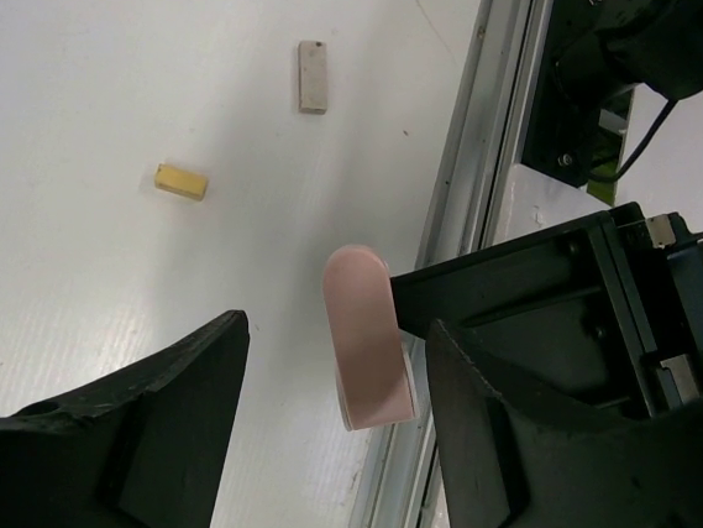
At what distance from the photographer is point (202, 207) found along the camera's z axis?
0.349 meters

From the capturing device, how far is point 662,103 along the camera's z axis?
1.662ft

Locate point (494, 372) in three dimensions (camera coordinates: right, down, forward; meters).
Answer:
(0.029, 0.022, 0.096)

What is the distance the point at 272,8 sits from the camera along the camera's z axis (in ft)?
1.239

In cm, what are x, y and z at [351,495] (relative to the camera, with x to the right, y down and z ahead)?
(0.0, 17.7, 36.8)

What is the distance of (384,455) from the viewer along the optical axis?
382 mm

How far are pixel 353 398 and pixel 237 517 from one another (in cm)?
23.9

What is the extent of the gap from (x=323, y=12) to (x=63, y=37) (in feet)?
0.622

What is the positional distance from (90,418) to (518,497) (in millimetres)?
60

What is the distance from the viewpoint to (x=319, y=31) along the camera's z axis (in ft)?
1.275

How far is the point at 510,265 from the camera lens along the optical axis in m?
0.174

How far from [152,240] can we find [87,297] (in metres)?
0.056

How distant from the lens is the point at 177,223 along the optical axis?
0.343m

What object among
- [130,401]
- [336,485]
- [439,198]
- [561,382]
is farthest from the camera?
[439,198]

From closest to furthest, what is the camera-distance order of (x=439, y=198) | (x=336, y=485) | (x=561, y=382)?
(x=561, y=382)
(x=336, y=485)
(x=439, y=198)

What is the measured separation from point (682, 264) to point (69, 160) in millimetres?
347

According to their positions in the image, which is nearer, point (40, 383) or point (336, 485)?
point (40, 383)

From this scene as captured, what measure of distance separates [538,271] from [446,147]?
0.268m

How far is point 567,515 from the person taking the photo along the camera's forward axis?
0.182 ft

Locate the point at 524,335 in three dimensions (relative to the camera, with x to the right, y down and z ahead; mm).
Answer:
(62, 26, 173)

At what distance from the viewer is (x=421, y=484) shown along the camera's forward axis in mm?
391

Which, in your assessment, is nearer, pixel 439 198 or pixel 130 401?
pixel 130 401
